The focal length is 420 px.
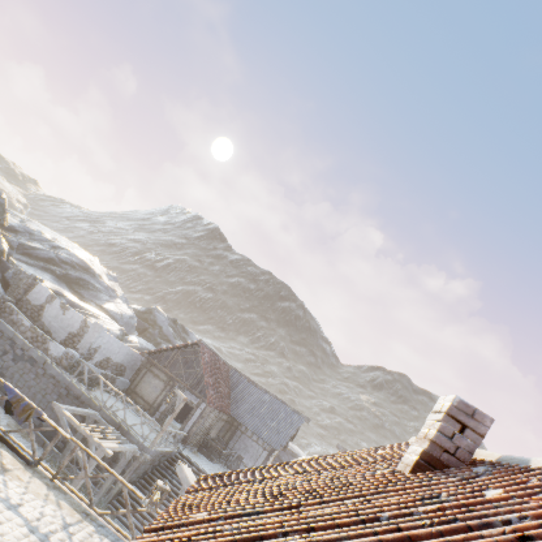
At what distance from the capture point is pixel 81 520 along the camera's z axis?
9.26 meters

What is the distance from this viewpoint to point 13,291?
25940 mm

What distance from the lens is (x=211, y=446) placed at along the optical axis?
28.1 meters

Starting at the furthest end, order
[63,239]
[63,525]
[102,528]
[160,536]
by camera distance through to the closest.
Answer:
[63,239] → [102,528] → [63,525] → [160,536]

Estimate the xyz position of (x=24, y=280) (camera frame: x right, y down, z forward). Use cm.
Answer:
(-1623, 76, 2605)

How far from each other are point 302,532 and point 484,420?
10.1 feet

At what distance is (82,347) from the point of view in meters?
23.2

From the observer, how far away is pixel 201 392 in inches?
1011

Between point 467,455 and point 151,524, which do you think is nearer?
point 151,524

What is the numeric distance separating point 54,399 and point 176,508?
19.2 meters

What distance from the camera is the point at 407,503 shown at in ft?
12.5

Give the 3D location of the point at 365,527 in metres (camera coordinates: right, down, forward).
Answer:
(0.76, 2.11, 3.28)

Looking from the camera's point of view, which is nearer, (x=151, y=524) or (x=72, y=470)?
(x=151, y=524)

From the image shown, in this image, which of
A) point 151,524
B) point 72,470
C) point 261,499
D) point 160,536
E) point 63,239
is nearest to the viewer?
point 160,536

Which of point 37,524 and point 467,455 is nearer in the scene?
point 467,455

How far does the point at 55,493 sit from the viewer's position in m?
9.62

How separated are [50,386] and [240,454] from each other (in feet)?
47.2

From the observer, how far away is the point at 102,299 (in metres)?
37.9

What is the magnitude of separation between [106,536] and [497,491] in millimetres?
9495

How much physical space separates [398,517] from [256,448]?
1098 inches

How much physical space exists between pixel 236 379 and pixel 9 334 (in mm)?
16550

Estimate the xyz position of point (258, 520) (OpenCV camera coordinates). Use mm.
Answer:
(-131, 2524, 3936)

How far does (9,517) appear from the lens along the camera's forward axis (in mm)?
7588
